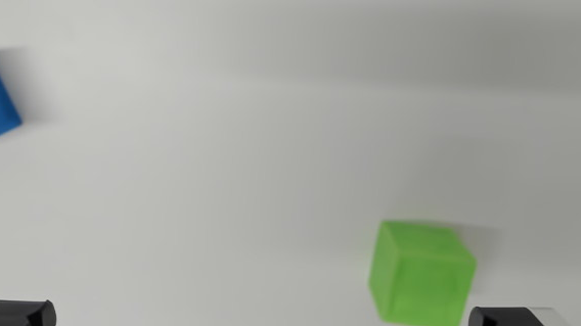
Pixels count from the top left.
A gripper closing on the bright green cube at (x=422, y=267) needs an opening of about 7 centimeters.
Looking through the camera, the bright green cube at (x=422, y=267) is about 35 centimeters away.
